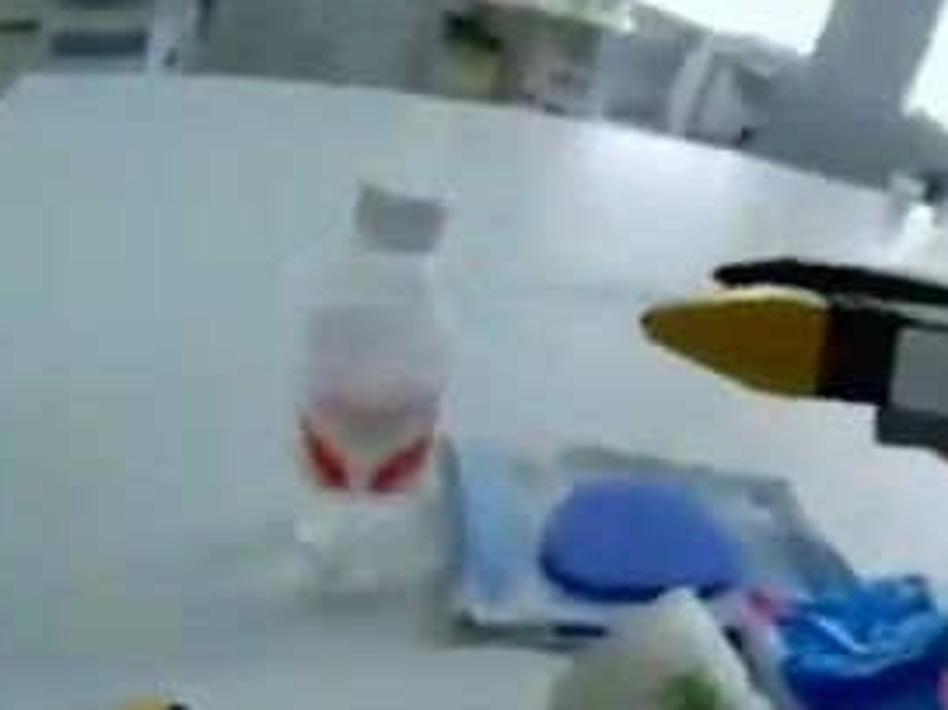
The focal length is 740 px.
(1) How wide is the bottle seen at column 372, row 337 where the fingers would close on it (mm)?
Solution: 50
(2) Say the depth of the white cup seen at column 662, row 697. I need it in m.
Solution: 0.247
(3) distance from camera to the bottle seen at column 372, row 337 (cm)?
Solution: 24.2
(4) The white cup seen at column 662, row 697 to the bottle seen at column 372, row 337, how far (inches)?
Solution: 6.3
